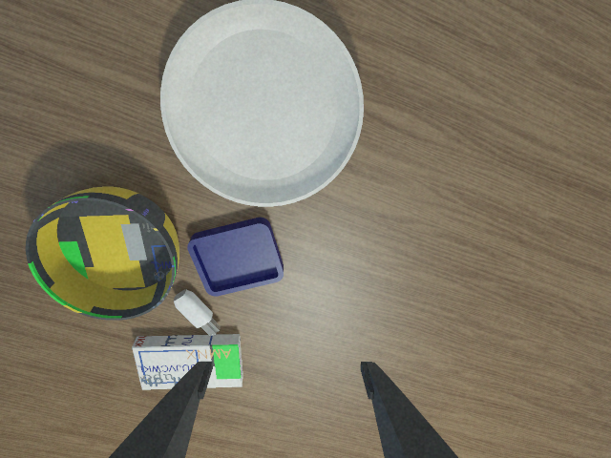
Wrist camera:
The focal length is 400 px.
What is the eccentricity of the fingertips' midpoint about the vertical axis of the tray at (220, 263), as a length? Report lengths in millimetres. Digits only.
61
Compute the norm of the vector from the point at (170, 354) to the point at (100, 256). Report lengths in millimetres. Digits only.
110
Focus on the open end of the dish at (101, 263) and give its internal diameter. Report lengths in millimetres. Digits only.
103
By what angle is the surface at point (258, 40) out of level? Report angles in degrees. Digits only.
0
